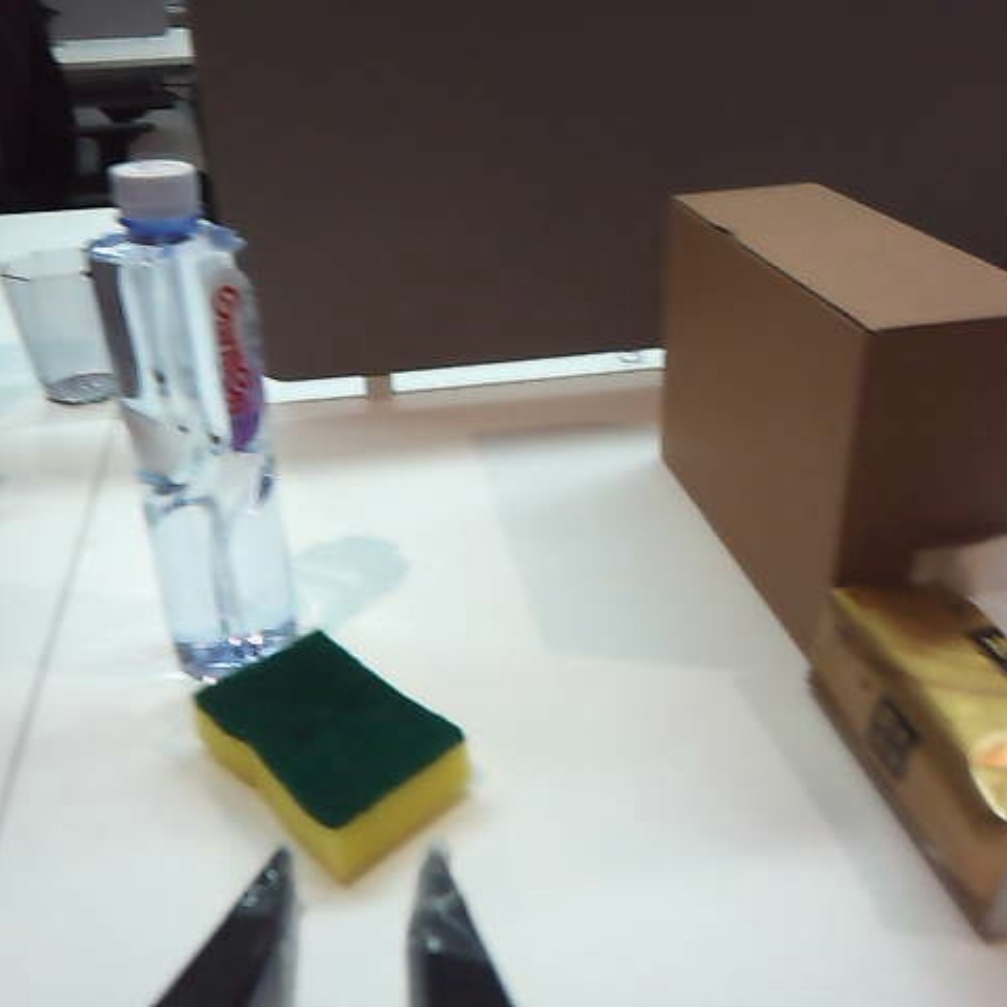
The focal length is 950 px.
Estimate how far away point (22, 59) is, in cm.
260.4
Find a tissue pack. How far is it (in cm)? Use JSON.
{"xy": [980, 754], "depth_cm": 33.5}
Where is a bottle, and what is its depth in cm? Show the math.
Pixel: (173, 292)
Endpoints: (128, 431), (263, 402)
Apparent size = √((263 - 128)² + (431 - 402)²) = 138 px
Physical size ≈ 5.8 cm
Distance from the camera = focal length · physical size / apparent size = 950 · 5.8 / 138 = 39.9 cm
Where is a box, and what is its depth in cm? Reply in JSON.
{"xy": [867, 378], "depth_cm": 37.8}
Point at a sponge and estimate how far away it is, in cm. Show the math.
Pixel: (345, 756)
Endpoints: (270, 803), (389, 684)
Apparent size = √((389 - 270)² + (803 - 684)²) = 168 px
Physical size ≈ 6.9 cm
Distance from the camera = focal length · physical size / apparent size = 950 · 6.9 / 168 = 39.0 cm
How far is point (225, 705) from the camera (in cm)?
40.6
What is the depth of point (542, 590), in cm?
52.3
